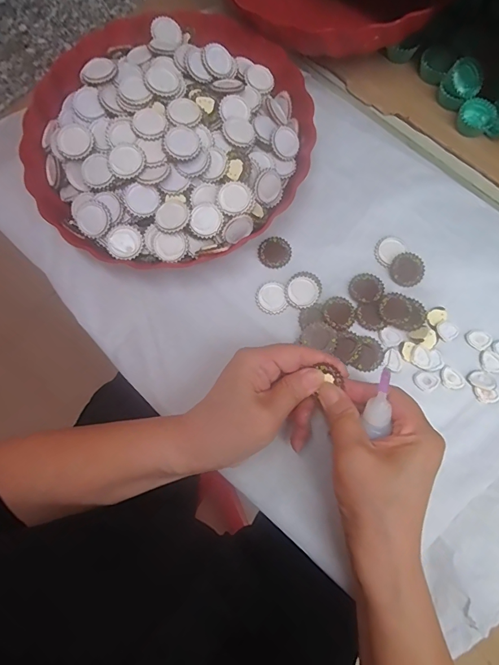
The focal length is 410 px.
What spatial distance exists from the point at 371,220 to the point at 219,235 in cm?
14.0

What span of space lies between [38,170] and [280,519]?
1.149 feet

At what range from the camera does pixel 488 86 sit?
35.3 cm

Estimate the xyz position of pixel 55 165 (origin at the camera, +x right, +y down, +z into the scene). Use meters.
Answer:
(-0.165, -0.142, 0.343)

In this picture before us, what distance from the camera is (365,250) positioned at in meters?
0.35

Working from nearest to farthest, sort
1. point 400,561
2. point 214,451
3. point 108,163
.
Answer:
point 400,561 < point 214,451 < point 108,163

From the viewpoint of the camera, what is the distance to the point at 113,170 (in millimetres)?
307

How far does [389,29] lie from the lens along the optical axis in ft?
1.05

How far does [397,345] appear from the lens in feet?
1.09

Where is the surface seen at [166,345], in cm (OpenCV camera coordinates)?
(-7.2, 1.0, 35.3)

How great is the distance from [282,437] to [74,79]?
13.89 inches

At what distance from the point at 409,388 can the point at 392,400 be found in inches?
2.71

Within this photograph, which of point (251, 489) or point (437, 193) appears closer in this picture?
point (251, 489)

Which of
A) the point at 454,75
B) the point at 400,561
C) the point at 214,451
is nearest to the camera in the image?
the point at 400,561

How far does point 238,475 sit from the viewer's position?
0.32 m

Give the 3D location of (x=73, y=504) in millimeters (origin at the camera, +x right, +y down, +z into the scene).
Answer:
(-125, 122, 297)

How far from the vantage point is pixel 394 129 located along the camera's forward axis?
1.230 ft

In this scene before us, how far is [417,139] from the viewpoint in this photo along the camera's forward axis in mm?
370

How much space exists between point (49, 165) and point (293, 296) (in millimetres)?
237

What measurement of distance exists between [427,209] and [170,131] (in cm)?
23.0

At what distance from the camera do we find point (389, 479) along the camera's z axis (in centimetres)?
23.9

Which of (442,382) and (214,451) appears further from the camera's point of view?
(442,382)

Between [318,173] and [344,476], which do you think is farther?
[318,173]
